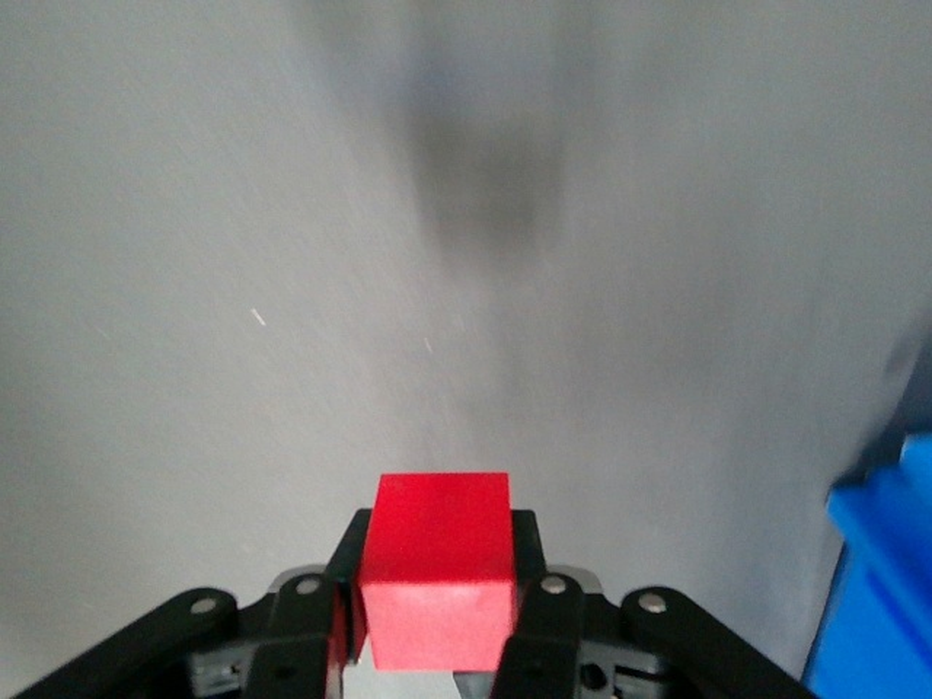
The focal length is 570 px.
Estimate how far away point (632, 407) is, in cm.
26.3
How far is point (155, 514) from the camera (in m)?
0.277
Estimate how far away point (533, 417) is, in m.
0.262
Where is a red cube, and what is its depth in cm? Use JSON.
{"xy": [439, 586], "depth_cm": 12.3}
